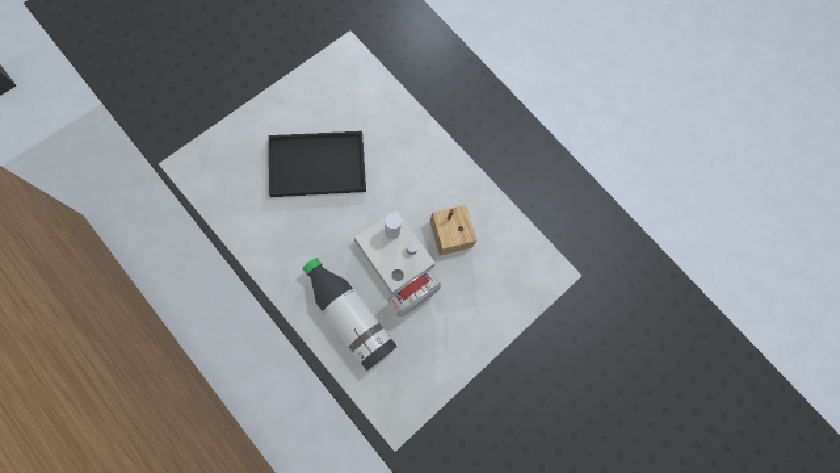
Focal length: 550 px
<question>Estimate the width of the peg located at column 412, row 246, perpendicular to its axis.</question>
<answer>Approx. 18 mm</answer>
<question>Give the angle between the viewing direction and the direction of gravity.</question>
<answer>Approx. 16°</answer>
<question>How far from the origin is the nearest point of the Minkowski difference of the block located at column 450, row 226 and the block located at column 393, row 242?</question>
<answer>Approx. 19 mm</answer>
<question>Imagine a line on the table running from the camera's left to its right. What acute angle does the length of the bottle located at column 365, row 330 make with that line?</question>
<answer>Approx. 51°</answer>
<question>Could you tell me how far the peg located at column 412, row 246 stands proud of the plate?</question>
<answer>Approx. 21 mm</answer>
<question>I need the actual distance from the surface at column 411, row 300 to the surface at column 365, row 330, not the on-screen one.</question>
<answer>Approx. 84 mm</answer>
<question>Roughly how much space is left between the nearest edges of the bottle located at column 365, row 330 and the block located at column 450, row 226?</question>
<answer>Approx. 151 mm</answer>
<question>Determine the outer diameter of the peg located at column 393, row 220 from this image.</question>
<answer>Approx. 26 mm</answer>
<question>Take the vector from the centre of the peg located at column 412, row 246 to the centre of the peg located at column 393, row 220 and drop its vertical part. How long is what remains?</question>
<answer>Approx. 44 mm</answer>
